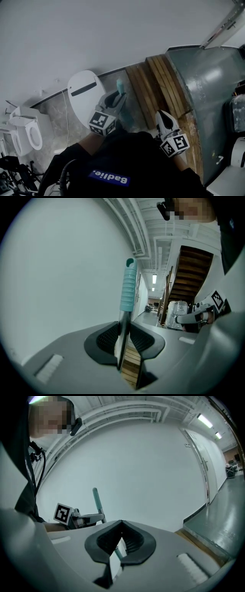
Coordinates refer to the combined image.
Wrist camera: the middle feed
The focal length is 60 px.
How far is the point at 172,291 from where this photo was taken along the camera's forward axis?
1940 mm

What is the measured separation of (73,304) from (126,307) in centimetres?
61.5

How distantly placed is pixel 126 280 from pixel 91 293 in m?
0.65

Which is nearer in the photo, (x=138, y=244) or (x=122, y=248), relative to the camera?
(x=122, y=248)

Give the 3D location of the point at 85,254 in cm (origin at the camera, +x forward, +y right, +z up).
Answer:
(47.8, -40.2, 41.1)

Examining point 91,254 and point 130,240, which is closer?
point 91,254

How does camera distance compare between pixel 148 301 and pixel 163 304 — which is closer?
pixel 163 304

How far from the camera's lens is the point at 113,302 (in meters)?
1.02

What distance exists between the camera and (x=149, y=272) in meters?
2.55

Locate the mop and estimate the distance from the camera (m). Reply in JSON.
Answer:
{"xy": [128, 290], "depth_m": 0.096}

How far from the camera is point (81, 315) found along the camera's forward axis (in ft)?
1.73

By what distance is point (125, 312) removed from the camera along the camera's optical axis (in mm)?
93

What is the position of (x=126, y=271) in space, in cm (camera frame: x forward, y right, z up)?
(10.1, 0.5, 3.9)

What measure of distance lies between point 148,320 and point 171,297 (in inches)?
61.10

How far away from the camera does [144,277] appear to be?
3.08 meters

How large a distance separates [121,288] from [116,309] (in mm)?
455

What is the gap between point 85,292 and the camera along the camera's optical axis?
562mm

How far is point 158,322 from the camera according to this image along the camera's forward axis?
7.651ft
